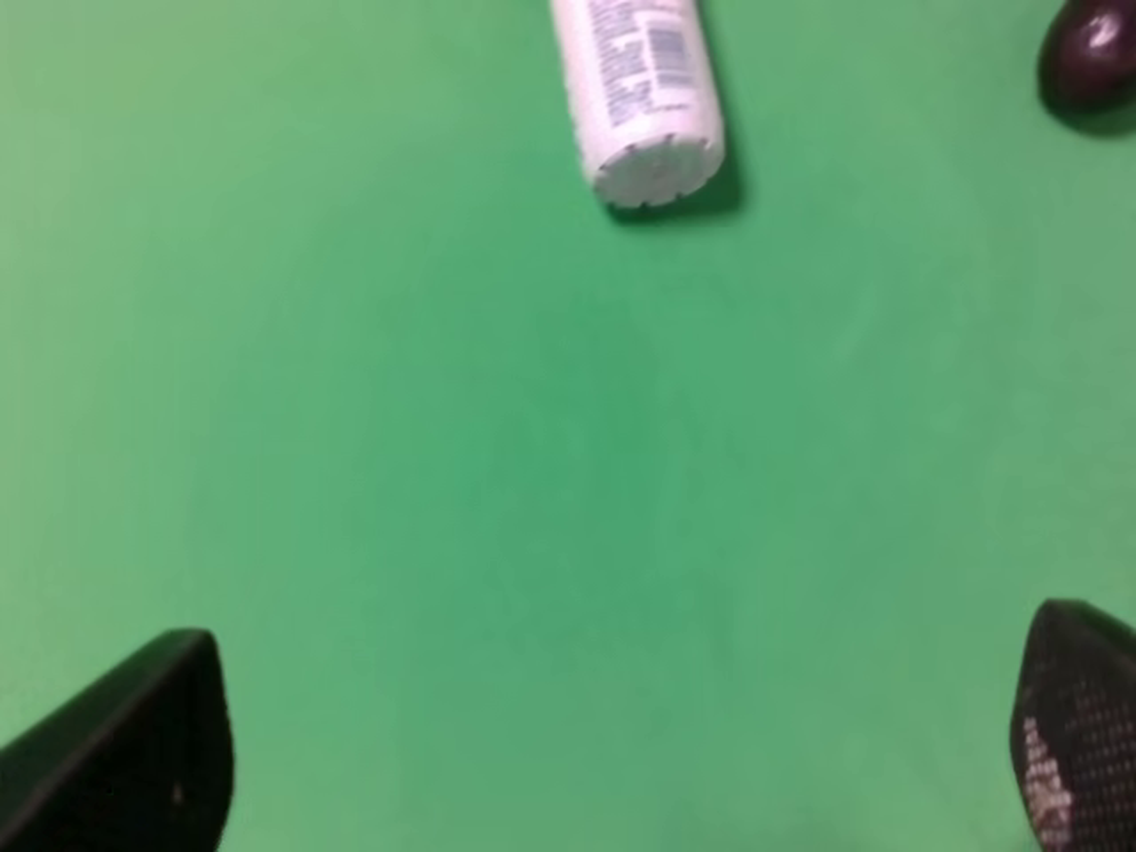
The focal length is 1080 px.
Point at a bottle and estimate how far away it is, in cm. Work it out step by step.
Location: (636, 61)
Endpoints: (572, 109), (712, 82)
Size in pixels = sqrt((712 - 572)^2 + (109 - 82)^2) = 143 px
Real size: about 4.4 cm
Distance = focal length * real size / size in pixels = 1080 * 4.4 / 143 = 33.2 cm
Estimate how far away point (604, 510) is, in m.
0.35
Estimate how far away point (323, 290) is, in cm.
35.7
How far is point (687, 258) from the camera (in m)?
0.36
